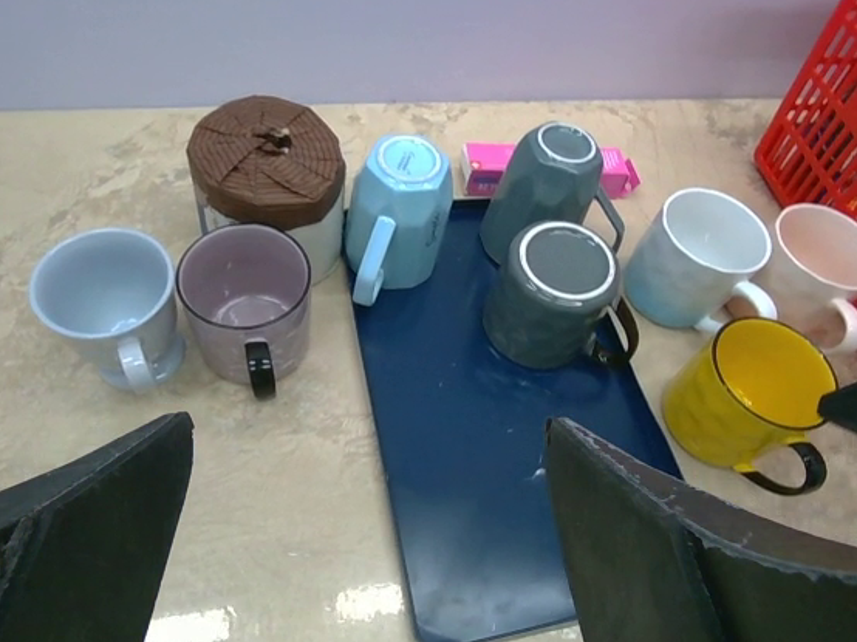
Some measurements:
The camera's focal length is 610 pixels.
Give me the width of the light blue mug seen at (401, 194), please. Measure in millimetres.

74 mm

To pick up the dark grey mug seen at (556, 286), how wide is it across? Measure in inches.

3.9 in

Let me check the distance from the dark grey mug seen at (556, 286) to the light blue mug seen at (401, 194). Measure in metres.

0.127 m

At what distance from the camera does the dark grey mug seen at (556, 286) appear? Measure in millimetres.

423 mm

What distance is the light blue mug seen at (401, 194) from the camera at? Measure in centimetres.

42.9 cm

